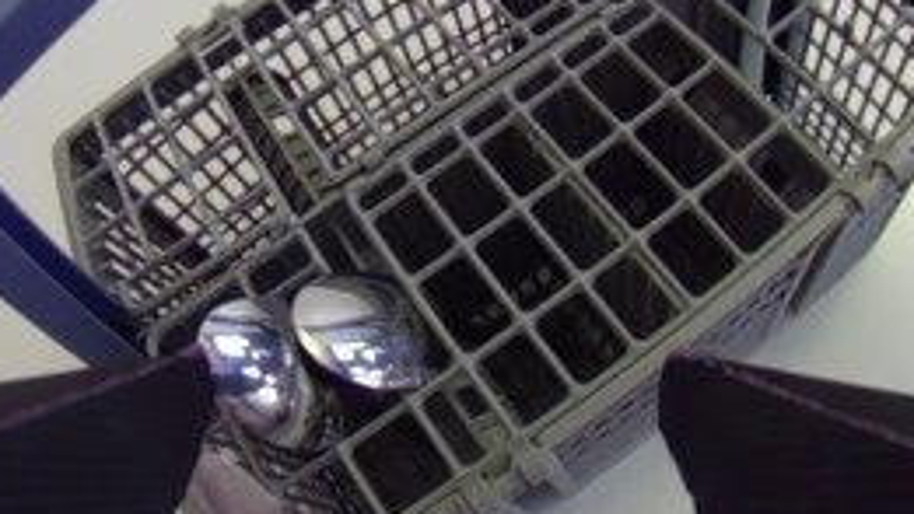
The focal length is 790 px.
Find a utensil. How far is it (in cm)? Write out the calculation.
Pixel: (355, 323)
Edge pixels: (295, 333), (421, 333)
Size in pixels = 421 - 295 = 126 px
Actual size: about 2.6 cm
Depth = focal length * actual size / size in pixels = 790 * 2.6 / 126 = 16.3 cm
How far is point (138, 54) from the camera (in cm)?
39.3
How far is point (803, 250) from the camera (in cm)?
15.2
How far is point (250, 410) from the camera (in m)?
0.148
